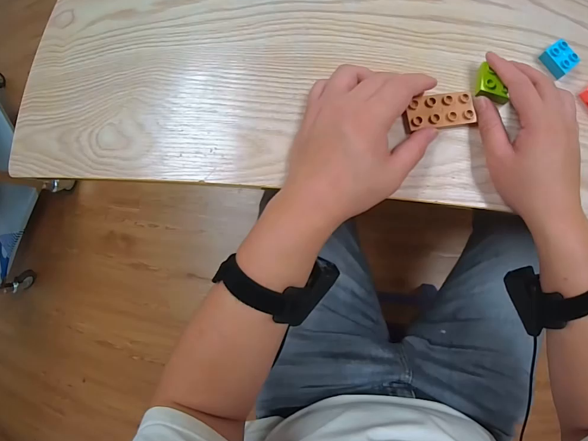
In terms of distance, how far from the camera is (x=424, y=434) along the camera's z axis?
29.5 cm

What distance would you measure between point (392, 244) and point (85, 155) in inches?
32.19

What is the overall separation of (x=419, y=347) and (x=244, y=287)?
0.292 meters

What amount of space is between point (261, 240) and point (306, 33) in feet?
0.684

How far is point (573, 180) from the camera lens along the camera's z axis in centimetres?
23.2

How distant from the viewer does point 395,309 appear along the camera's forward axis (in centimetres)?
102.1

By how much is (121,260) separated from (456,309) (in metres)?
1.084

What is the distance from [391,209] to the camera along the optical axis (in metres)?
0.976

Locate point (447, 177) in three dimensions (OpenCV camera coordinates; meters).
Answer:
(0.133, -0.040, 0.301)

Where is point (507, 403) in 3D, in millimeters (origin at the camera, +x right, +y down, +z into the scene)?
(278, 252, 390)

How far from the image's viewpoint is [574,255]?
0.748 feet

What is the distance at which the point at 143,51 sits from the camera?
36.4 cm

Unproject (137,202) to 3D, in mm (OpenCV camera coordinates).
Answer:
(-541, -65, 1182)

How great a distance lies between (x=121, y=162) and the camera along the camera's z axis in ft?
1.195

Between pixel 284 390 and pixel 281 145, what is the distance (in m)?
0.304

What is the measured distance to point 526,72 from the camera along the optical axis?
256 millimetres

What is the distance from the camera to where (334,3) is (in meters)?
0.329
